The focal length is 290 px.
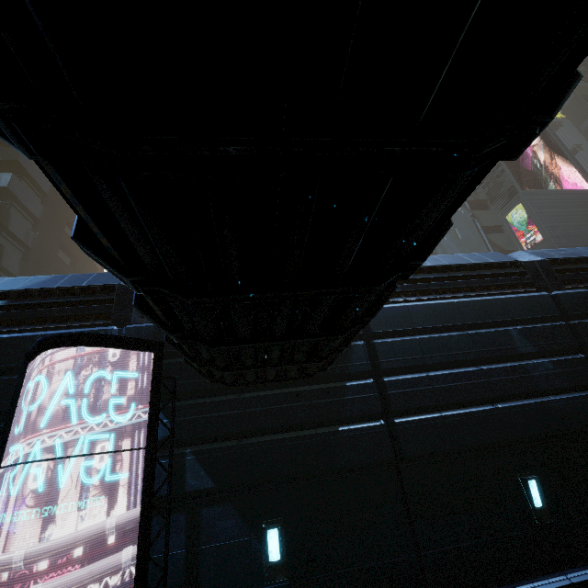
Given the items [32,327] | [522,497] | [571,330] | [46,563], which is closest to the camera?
[46,563]

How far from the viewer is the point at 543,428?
6.91 metres

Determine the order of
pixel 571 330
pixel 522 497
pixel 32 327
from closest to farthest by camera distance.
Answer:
pixel 522 497, pixel 32 327, pixel 571 330

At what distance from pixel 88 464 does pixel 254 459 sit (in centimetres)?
318

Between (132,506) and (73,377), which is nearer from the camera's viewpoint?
(132,506)

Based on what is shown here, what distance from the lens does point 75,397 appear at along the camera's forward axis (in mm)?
6188

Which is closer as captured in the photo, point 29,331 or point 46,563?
point 46,563

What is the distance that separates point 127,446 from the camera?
5.89 metres

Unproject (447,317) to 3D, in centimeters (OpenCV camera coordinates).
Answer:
(419, 64, 801)

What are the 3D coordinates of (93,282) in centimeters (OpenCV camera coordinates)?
(-551, -31, 806)

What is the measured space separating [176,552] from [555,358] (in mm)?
9884

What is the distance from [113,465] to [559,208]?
123 ft

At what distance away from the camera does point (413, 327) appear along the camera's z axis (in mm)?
7766

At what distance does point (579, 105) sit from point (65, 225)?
78108 millimetres

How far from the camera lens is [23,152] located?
51.2 inches

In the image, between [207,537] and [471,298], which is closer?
[207,537]

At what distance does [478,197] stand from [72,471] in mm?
37748

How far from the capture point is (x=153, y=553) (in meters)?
5.36

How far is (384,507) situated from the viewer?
6047 mm

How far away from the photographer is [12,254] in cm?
2270

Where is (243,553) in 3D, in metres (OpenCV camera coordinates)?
(-0.93, 4.84, 5.48)

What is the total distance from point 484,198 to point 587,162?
3185 centimetres

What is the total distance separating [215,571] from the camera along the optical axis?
5328mm
